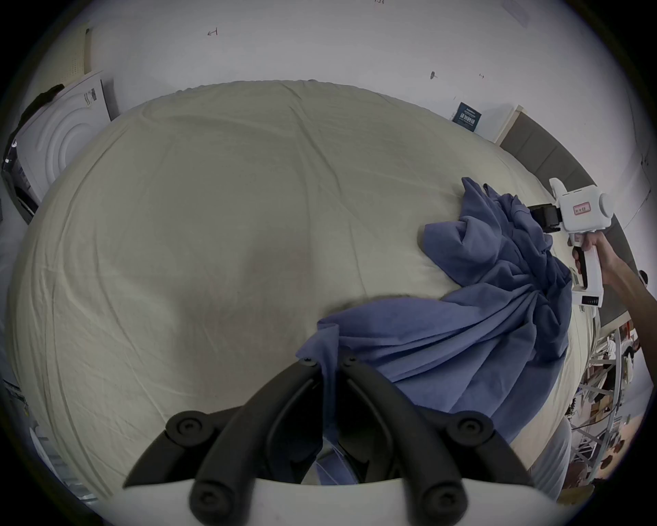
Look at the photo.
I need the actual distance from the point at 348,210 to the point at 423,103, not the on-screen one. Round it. 1.03 metres.
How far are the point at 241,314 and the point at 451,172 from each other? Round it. 0.34 metres.
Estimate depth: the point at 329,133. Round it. 0.23 metres.
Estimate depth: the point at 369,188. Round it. 0.18 metres.
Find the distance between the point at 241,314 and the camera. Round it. 0.11 metres.
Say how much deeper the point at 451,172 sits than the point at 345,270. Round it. 0.12 metres.
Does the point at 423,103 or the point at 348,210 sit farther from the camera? The point at 423,103.
